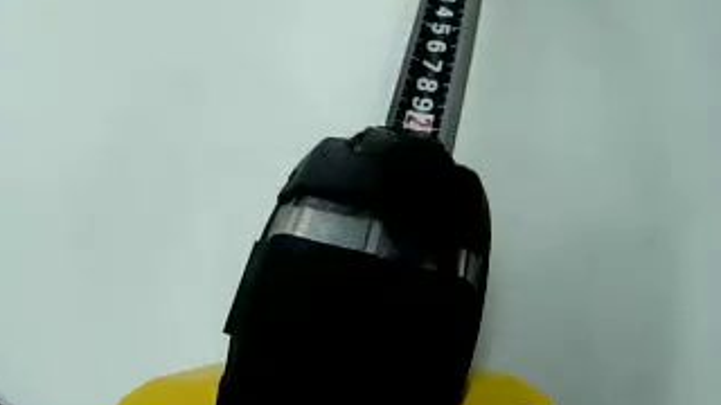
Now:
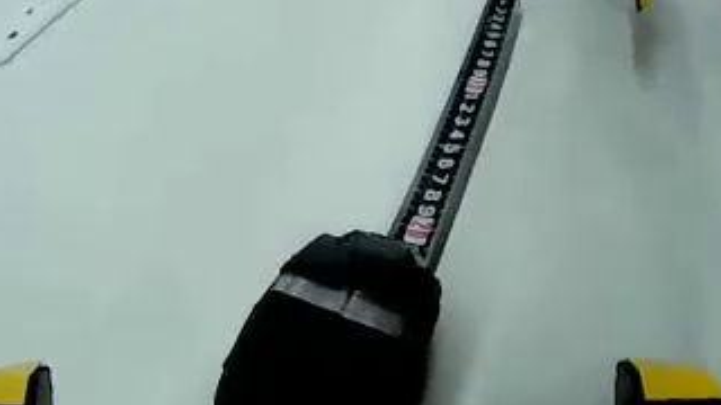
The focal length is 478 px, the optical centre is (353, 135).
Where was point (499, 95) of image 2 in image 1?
out of view
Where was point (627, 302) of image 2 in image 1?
[648, 182]
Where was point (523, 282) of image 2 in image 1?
[540, 166]
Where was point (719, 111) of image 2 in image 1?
out of view
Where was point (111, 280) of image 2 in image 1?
[79, 226]
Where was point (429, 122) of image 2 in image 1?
[411, 0]
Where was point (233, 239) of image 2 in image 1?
[209, 155]
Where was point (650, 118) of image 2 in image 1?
out of view
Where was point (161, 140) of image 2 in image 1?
[113, 58]
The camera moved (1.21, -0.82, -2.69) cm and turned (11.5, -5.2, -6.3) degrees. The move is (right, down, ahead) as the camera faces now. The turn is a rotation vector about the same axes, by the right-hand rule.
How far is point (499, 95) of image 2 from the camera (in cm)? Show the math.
Match in image 1: out of view, so can't triangulate
Depth ≈ 27.2 cm
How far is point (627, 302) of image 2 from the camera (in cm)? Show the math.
Match in image 1: (648, 182)
Lens distortion: too large to triangulate
Depth ≈ 18.5 cm
